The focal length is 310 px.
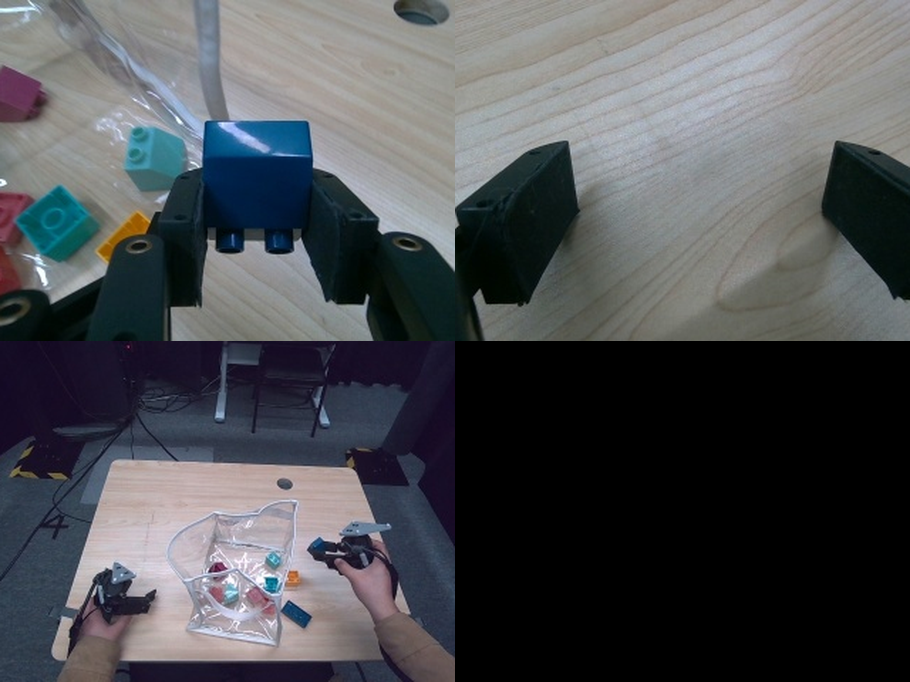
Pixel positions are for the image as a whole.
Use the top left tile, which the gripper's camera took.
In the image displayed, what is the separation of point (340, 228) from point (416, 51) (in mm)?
260

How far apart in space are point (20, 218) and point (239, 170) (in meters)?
0.152

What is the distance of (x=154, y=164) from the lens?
0.609 feet

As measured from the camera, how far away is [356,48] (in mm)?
269

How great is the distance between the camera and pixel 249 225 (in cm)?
9.4

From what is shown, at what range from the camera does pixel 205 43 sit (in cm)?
12.7

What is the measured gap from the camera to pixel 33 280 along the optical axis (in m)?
0.181

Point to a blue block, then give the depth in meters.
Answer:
(256,179), 0.091 meters

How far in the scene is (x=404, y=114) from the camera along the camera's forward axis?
230mm

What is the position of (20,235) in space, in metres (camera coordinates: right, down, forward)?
(-0.130, 0.041, 0.193)

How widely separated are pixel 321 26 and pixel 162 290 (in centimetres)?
29.7

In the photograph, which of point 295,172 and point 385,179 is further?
point 385,179

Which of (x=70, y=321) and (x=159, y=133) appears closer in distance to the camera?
(x=70, y=321)

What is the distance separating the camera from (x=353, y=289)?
0.251 feet

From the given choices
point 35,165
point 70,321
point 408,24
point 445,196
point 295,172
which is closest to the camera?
point 70,321

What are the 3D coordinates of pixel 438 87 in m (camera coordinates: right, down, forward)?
(0.166, -0.065, 0.241)

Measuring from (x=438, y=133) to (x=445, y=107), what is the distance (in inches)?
1.14

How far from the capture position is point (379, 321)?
6.7 centimetres
